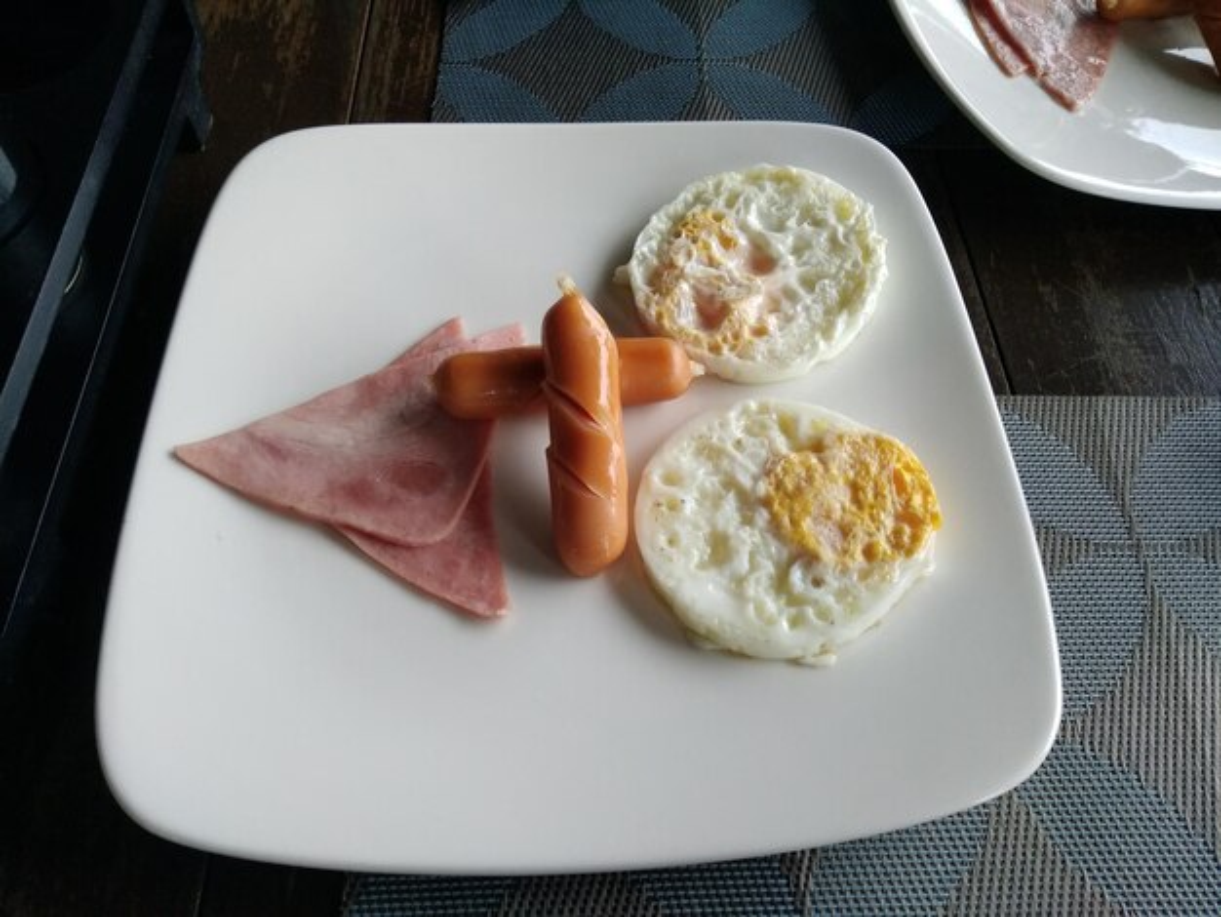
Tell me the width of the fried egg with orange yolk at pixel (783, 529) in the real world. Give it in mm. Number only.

84

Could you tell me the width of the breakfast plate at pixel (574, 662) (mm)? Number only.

253

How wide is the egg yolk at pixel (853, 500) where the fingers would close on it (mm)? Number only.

50

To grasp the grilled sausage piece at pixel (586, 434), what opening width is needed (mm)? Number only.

20

